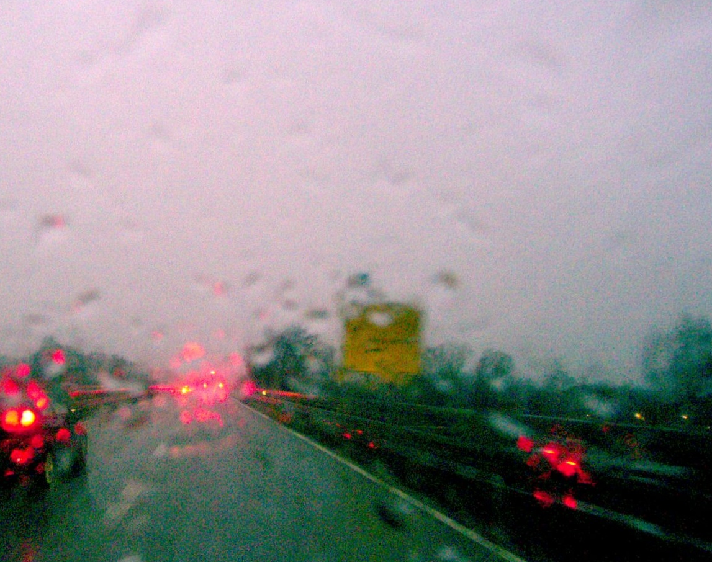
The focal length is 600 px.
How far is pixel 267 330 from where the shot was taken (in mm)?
19514

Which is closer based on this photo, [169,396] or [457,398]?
[457,398]

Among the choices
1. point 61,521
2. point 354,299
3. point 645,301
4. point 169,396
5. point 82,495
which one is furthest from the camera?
point 169,396

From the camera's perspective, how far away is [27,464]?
21.5ft

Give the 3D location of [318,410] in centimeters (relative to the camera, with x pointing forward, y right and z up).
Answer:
(1911, -120, -404)

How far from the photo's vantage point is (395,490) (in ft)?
28.0

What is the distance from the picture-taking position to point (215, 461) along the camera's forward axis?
35.2ft

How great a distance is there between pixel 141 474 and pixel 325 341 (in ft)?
35.6

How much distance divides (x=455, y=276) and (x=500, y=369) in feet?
10.1

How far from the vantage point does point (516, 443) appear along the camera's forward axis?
7.44m

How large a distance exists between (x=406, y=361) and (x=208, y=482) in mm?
11714

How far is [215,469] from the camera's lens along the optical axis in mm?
9822

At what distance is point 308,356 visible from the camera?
19409 millimetres

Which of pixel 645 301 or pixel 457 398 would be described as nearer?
pixel 457 398

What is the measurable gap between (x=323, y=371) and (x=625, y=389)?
14268mm

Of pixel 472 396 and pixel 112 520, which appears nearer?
pixel 112 520

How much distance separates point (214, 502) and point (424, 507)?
2560 millimetres

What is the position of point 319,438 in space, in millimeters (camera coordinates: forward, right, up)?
(15602, -945, -4017)

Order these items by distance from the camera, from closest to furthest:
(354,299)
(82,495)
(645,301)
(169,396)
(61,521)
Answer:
(61,521) → (82,495) → (354,299) → (645,301) → (169,396)

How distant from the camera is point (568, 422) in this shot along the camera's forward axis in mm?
6610

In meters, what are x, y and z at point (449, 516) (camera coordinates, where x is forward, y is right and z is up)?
(6.80, 1.03, -2.57)

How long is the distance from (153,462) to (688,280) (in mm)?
23413

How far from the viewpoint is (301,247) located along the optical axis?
19.7 metres
